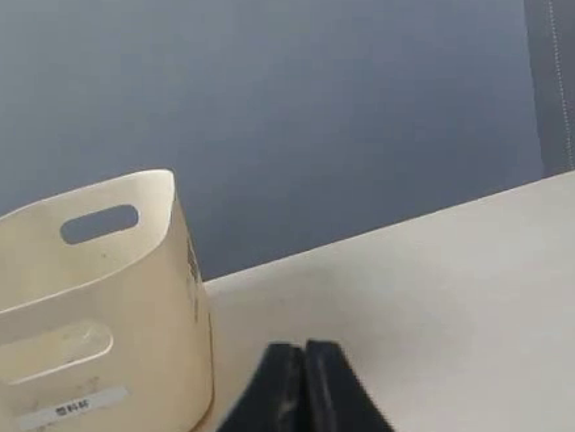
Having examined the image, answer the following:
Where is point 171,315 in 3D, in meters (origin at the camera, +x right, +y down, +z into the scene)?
(-0.079, 0.068, 0.443)

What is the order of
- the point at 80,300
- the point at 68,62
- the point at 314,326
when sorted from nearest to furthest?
the point at 80,300 < the point at 314,326 < the point at 68,62

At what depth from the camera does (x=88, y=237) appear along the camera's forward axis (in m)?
0.982

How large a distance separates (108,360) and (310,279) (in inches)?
9.98

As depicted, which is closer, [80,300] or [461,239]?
[80,300]

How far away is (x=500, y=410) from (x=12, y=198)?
790 mm

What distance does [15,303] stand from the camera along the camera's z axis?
57.9 cm

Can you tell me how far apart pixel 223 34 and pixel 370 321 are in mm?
537

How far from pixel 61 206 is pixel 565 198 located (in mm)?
492

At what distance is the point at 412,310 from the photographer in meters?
0.533

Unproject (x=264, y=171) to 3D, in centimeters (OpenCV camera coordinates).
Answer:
(-3.5, -6.9, 99.3)

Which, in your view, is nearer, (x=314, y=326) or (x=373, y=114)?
(x=314, y=326)

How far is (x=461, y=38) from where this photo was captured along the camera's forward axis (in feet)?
3.140

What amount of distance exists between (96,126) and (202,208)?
0.194m

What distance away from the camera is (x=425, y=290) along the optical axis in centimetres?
55.4

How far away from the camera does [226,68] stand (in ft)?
3.067

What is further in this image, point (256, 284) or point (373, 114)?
point (373, 114)

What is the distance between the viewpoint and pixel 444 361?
0.463 meters

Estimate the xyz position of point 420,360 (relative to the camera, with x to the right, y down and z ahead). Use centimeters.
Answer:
(9.8, 10.6, 47.2)

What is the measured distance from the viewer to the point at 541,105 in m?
1.009

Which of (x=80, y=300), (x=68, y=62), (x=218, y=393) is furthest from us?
(x=68, y=62)

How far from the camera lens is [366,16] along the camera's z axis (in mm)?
931

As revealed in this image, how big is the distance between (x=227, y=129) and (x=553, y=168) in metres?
0.529
